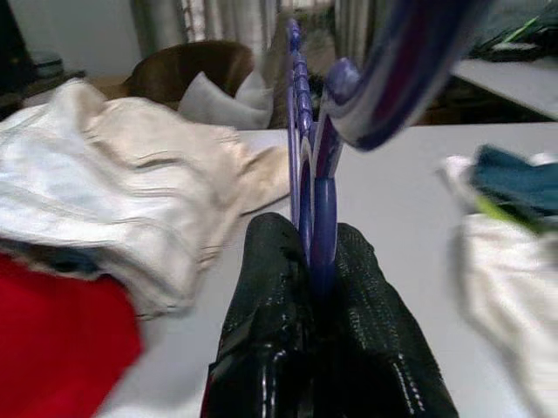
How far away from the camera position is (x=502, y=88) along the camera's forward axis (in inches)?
33.15

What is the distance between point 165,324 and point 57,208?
0.114 m

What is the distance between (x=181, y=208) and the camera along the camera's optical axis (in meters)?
0.282

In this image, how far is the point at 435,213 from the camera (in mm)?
391

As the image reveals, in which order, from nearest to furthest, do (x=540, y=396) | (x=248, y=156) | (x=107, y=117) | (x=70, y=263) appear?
(x=540, y=396), (x=70, y=263), (x=107, y=117), (x=248, y=156)

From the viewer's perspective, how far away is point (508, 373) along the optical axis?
0.747 feet

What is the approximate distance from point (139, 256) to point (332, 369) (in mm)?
201

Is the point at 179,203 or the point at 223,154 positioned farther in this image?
the point at 223,154

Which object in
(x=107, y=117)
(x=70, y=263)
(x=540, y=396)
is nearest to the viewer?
(x=540, y=396)

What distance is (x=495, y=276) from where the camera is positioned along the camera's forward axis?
277 mm

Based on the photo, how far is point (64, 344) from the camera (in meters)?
0.221

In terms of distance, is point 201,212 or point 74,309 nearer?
point 74,309

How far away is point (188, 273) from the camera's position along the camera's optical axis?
280 millimetres

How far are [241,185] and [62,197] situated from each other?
0.209 m

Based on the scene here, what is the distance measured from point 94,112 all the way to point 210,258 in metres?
0.180

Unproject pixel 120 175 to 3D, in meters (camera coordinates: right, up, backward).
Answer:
(-0.129, 0.026, -0.287)

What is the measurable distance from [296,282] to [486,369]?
0.762 feet

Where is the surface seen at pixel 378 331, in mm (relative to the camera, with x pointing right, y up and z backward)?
(16, -20, -57)

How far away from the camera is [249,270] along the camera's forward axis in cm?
6.9

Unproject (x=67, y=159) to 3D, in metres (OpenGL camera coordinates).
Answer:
(-0.165, 0.037, -0.275)

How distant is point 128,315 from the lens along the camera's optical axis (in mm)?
264

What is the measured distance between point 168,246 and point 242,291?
20.5 cm
